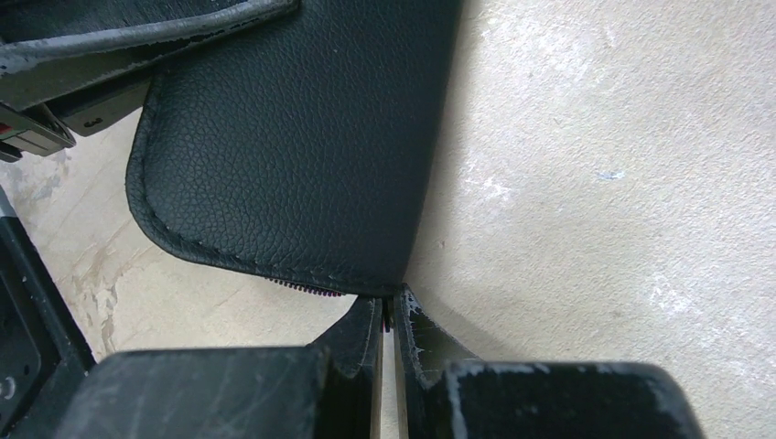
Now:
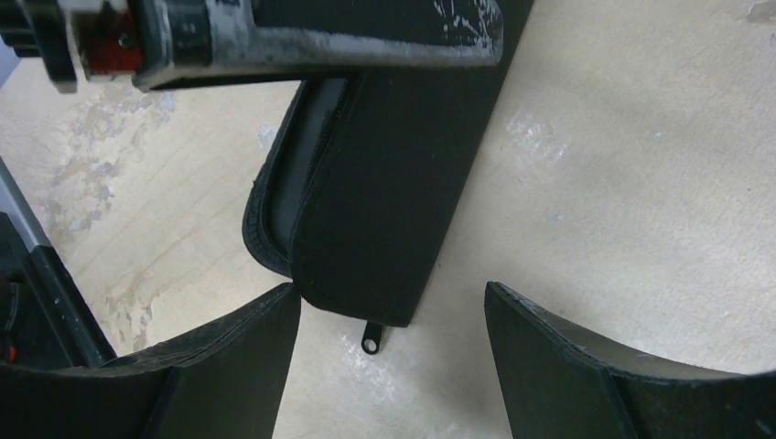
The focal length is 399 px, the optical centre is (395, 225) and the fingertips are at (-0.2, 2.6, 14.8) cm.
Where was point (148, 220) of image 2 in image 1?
[106, 187]
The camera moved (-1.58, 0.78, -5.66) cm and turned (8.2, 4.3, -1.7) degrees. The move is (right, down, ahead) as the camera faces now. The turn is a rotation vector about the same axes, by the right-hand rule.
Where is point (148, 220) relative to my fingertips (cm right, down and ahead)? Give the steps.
Match in image 1: (106, 187)
Lens distortion: small
Without the rotation = (106, 187) rotated by (-8.2, -4.3, 1.7) degrees = (60, 234)
Parallax in x = 60 - 148 = -88 px
Pixels from centre = 60 - 395 = -335 px
Depth = (focal length * move right - pixels from centre * move ahead) / parallax = (399 * (-1.58) - (-335) * (-5.66)) / (-88) = (-630.42 - 1896.1) / (-88) = -2526.52 / (-88) = 28.7 cm
Right of the camera ≈ -17.9 cm
Down from the camera ≈ -0.3 cm
Offset = (right, down, depth) - fingertips = (-17.9, -0.3, 28.7) - (-0.2, 2.6, 14.8) = (-17.7, -2.9, 13.9) cm
Between the fingers? no
